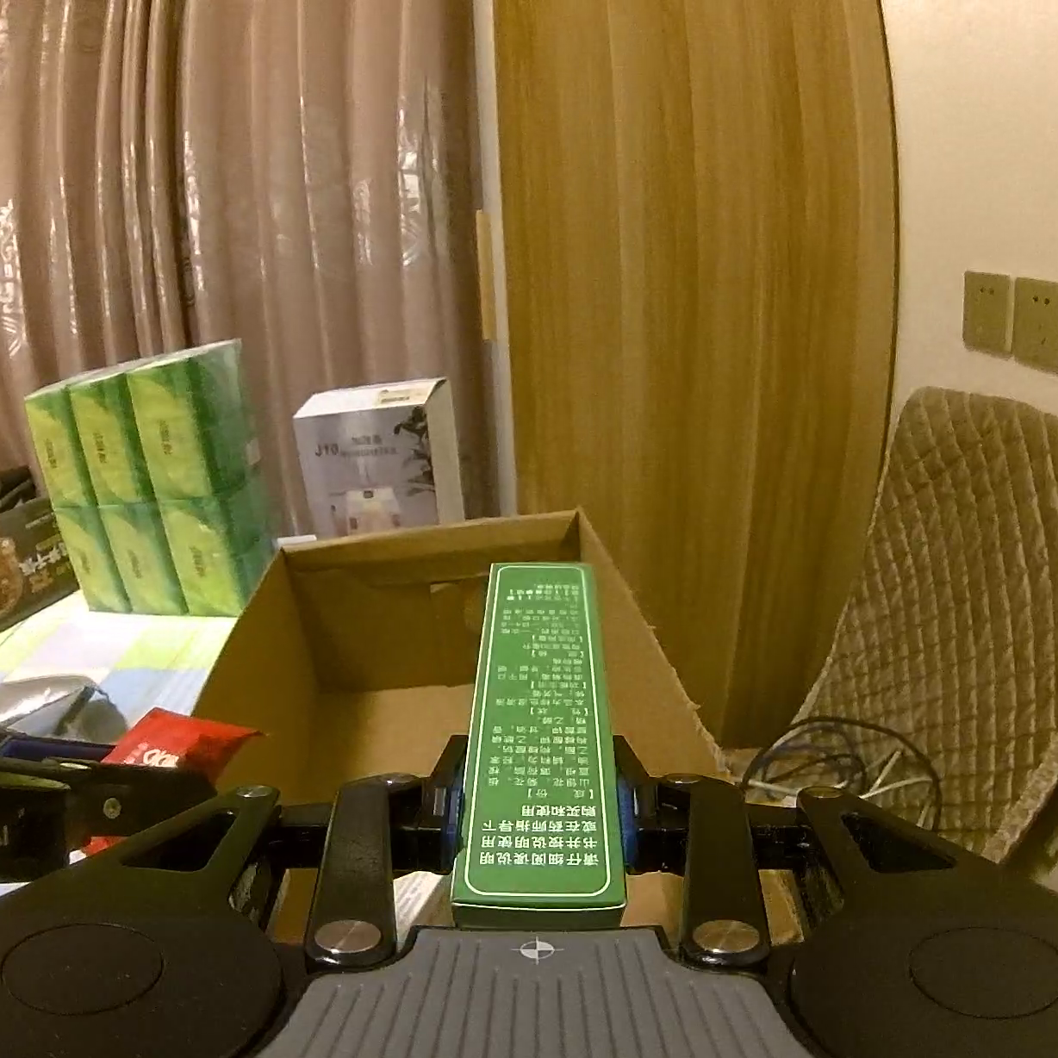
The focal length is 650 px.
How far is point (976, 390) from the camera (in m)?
0.572
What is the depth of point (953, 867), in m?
0.063
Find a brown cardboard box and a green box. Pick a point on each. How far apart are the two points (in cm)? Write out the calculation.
Brown cardboard box: pixel (348, 659), depth: about 46.7 cm
Green box: pixel (539, 760), depth: about 11.3 cm
Gap across the image: about 14.0 cm
Depth gap = 46.7 - 11.3 = 35.4 cm
Total distance = sqrt(gap across the image^2 + depth gap^2) = sqrt(14.0^2 + 35.4^2) = 38.1 cm
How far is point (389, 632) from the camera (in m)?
0.459
